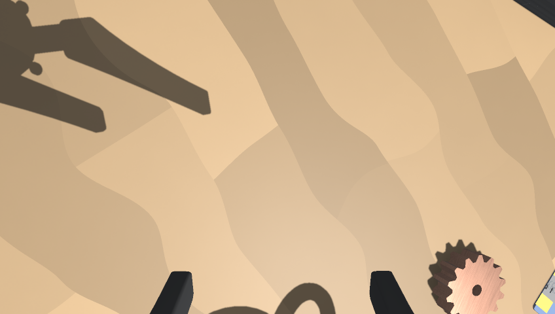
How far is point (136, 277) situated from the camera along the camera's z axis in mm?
195

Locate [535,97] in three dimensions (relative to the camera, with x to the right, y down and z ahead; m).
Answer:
(0.189, -0.044, 0.259)

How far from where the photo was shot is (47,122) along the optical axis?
0.179 meters

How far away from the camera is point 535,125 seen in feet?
0.856

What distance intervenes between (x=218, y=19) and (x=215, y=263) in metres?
0.140

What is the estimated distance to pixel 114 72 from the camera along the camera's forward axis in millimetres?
185

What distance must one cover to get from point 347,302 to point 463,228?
0.099 meters

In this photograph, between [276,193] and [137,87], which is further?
[276,193]

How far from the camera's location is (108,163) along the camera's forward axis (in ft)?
0.615

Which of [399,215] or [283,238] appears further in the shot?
[399,215]

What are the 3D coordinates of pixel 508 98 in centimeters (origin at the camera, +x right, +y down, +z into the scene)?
(16.6, -4.2, 25.3)

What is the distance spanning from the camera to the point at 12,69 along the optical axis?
173 mm

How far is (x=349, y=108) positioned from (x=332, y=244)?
8.7cm

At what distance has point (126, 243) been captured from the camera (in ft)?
0.632

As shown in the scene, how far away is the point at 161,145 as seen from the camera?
0.194 metres

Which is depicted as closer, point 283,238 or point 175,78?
point 175,78

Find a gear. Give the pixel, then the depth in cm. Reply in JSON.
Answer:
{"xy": [468, 284], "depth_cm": 23.7}

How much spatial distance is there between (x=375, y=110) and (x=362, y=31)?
1.96 inches
